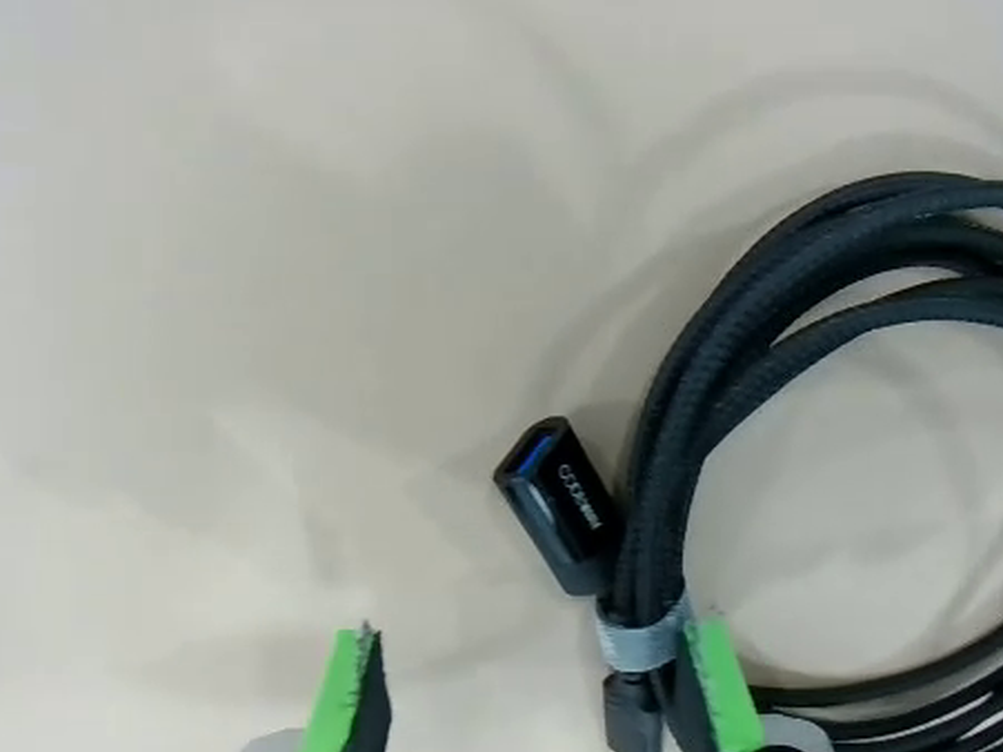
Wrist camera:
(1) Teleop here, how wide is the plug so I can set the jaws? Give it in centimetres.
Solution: 1.6 centimetres
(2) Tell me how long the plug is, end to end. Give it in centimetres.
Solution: 3.1 centimetres
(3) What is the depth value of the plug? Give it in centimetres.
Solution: 14.0 centimetres
